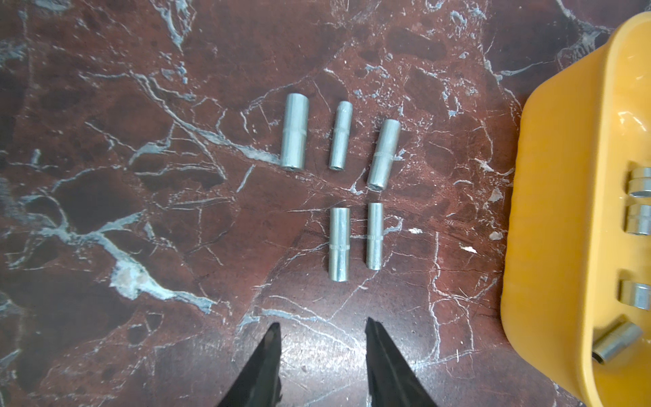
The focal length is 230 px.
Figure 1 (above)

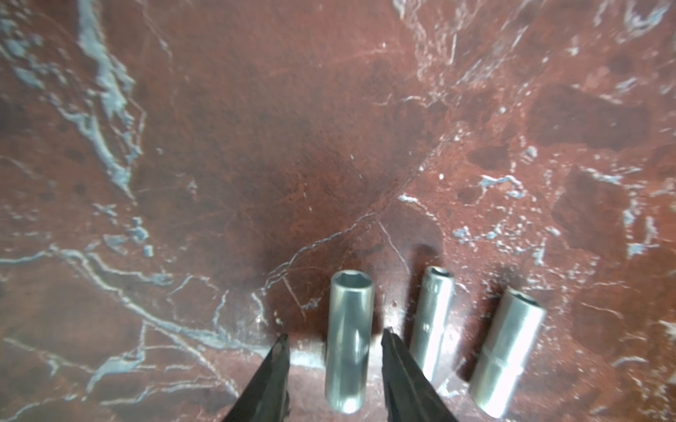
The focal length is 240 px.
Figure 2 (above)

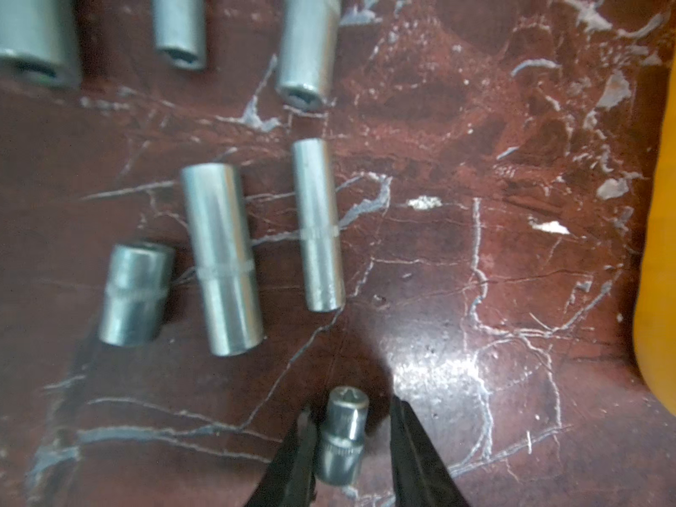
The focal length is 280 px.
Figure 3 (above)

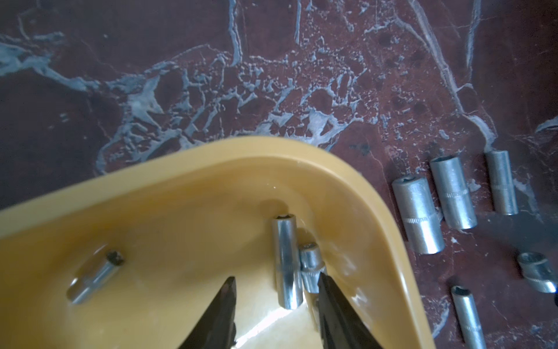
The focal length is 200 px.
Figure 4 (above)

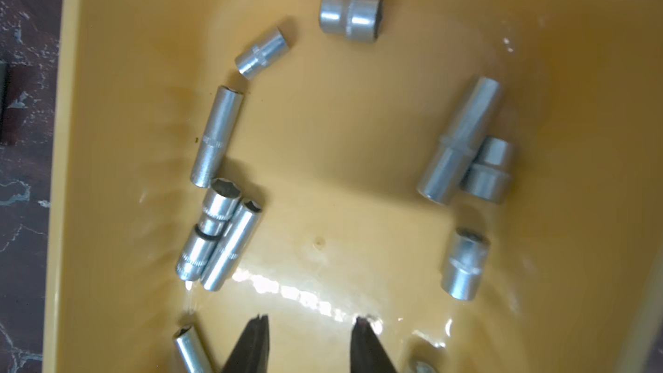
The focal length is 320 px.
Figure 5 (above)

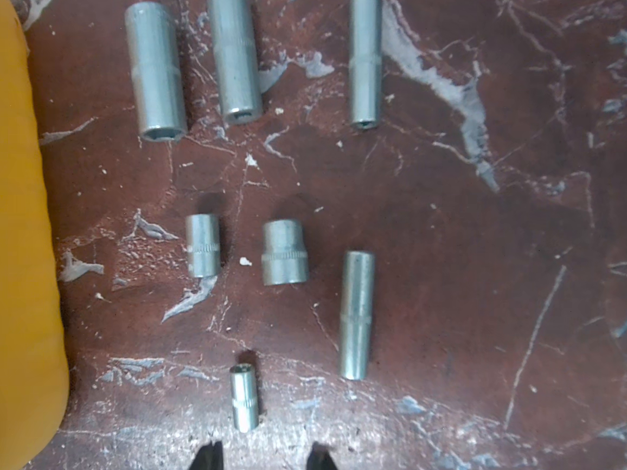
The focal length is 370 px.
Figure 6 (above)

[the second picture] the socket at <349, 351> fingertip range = 0.010 m.
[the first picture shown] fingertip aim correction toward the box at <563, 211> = 0.153 m right and 0.018 m up.
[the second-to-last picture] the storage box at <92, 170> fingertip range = 0.091 m.
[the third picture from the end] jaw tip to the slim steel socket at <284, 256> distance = 0.017 m.
